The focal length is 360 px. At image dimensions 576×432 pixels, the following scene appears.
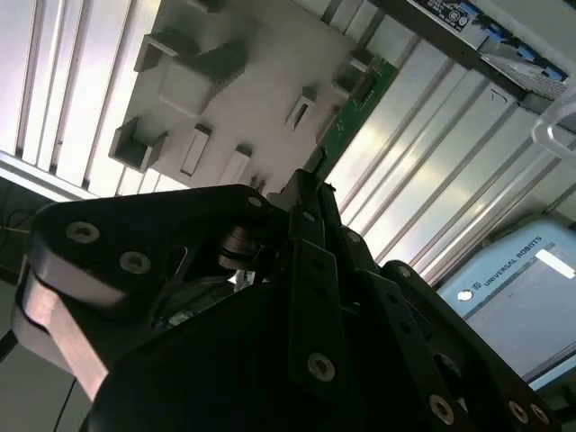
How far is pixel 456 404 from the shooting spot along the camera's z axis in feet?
0.226

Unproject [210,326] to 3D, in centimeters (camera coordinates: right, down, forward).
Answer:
(-1.5, 2.2, 7.1)

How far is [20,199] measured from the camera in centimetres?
141.5

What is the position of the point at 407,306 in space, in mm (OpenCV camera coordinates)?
(32, 25, 95)

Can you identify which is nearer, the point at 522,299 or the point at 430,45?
the point at 430,45

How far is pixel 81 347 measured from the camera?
6.8 centimetres

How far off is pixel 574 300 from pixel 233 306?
0.512 meters

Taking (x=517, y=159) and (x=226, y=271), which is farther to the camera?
(x=517, y=159)

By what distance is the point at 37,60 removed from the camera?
354mm

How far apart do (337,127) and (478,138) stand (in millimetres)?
262

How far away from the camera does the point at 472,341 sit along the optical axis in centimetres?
9.9

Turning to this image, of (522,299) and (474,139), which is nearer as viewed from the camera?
(474,139)

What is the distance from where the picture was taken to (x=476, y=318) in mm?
448

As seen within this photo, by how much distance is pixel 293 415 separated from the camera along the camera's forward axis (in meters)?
0.061

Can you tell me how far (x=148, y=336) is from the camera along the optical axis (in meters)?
0.073

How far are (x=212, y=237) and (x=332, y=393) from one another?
0.200ft

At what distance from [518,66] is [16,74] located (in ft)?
1.510

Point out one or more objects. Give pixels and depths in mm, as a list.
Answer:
- ram (355, 108): 162 mm
